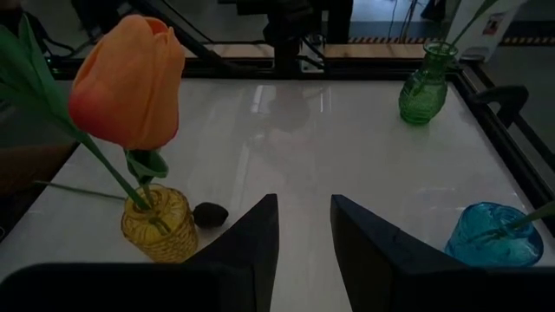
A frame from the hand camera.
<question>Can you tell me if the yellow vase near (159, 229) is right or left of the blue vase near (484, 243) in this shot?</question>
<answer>Left.</answer>
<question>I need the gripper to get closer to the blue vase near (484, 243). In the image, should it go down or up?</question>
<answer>Down.</answer>
